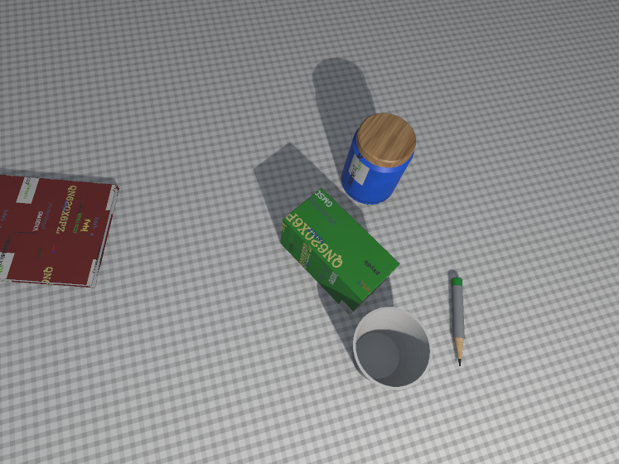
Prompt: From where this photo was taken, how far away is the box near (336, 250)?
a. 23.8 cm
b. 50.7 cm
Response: b

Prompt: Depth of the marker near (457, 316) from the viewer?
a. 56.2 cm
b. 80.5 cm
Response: a

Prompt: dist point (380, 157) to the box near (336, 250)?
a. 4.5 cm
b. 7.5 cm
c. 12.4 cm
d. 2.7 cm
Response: c

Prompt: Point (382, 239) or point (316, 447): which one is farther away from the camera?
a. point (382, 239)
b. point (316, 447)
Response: a

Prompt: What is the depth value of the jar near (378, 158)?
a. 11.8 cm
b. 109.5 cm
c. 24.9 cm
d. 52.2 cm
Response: d

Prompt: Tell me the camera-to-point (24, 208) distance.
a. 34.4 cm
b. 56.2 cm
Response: b

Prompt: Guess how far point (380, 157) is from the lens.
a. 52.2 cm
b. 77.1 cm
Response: a

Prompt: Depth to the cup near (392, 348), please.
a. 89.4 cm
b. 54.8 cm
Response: b

